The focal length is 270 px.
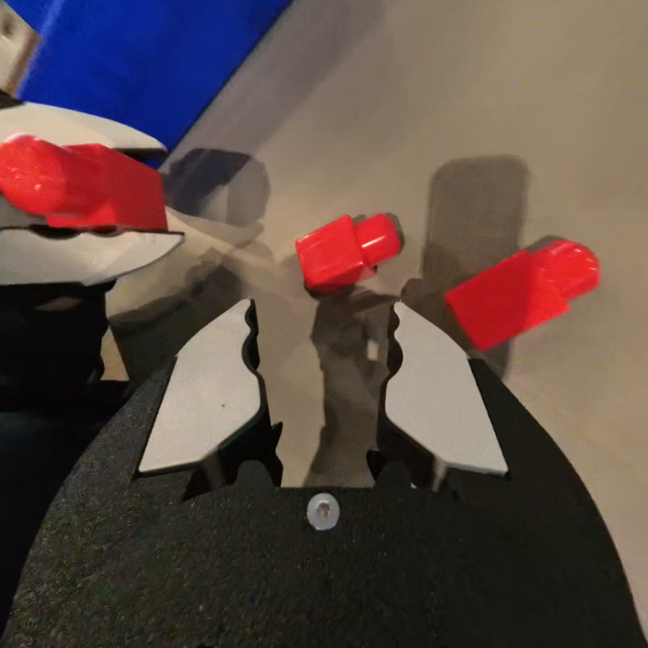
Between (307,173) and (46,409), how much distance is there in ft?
1.05

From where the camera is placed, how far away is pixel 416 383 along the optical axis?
0.261 ft

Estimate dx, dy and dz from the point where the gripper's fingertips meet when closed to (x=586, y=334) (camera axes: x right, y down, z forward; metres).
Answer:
(0.129, 0.015, -0.009)

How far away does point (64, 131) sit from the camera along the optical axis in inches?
4.96

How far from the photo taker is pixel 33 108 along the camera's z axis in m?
0.12

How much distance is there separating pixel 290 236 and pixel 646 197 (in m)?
0.19

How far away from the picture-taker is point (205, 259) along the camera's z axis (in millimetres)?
247

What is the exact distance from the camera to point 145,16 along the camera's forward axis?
7.07 inches

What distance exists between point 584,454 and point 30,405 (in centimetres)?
41.6

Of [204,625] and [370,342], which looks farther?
[370,342]

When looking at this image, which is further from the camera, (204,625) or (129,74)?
(129,74)

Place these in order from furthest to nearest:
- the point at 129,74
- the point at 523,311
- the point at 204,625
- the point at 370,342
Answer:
the point at 129,74 > the point at 370,342 > the point at 523,311 > the point at 204,625

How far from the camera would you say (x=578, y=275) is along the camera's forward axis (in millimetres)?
116

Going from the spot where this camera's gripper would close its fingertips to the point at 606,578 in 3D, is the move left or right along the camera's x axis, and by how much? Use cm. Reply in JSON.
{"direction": "right", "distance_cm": 4.6}

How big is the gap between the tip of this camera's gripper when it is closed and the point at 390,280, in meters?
0.06

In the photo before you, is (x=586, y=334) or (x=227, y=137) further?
(x=227, y=137)

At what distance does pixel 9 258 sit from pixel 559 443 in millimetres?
288

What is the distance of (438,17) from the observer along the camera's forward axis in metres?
0.17

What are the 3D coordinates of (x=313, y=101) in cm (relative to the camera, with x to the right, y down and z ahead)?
(-0.8, -16.7, 20.4)

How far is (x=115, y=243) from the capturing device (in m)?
0.14

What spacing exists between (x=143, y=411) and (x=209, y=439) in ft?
0.07

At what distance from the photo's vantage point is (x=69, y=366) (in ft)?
0.85

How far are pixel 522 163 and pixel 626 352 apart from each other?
0.11m

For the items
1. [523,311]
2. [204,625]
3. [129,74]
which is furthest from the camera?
[129,74]

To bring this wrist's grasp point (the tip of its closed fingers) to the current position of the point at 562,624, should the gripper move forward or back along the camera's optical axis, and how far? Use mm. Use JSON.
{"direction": "back", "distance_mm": 106}

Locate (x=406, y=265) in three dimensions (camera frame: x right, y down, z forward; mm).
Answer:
(52, -37, 171)

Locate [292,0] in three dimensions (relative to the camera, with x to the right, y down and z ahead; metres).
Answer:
(-0.025, -0.255, 0.215)
